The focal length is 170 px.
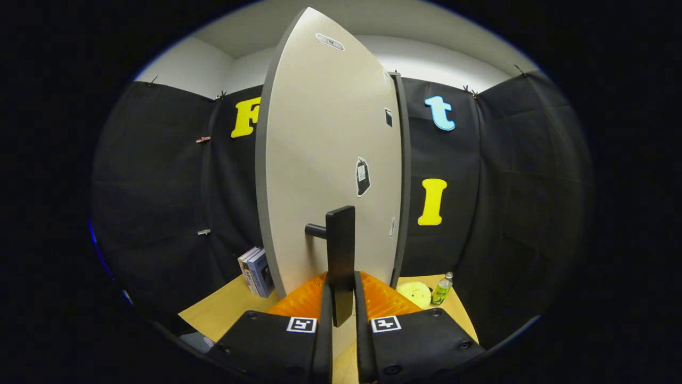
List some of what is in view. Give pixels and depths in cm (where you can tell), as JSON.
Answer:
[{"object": "dark sticker", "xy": [363, 177]}, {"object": "wooden tabletop", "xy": [224, 309]}, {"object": "small green bottle", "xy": [442, 289], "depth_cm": 53.2}, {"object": "shoe cabinet door", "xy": [325, 160]}, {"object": "yellow plush toy", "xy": [415, 293], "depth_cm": 57.0}]

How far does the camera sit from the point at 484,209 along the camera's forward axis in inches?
33.49

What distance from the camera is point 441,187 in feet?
3.032

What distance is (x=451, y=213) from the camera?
943 mm

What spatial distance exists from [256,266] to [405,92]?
1321 millimetres

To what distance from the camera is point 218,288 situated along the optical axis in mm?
878

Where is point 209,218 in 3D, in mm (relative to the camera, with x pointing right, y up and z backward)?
(-918, -150, -919)

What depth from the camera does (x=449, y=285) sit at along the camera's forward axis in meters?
0.526

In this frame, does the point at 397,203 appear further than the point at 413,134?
No

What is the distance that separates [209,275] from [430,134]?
1.805m

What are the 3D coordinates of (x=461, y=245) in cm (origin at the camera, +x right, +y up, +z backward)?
(80.0, -36.7, -97.1)

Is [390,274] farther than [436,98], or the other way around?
[436,98]

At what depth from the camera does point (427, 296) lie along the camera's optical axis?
1.804ft

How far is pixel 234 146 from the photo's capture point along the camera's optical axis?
2.985ft

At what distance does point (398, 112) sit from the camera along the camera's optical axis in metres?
0.371

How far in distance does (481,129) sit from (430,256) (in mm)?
1058

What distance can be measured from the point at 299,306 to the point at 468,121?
1.304 m

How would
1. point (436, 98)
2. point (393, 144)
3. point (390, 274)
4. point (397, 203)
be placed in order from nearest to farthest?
point (393, 144) → point (397, 203) → point (390, 274) → point (436, 98)
